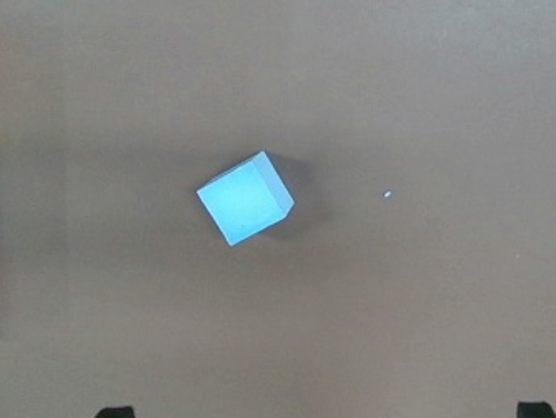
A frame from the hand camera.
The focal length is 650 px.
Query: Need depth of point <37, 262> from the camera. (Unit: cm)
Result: about 71.2 cm
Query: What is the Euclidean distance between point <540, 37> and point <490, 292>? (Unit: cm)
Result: about 25.7 cm
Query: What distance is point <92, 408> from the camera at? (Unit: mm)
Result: about 744 mm
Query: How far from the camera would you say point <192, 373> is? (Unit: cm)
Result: about 71.4 cm
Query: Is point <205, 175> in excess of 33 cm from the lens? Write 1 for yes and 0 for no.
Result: 1
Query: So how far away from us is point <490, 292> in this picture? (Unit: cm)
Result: about 63.7 cm
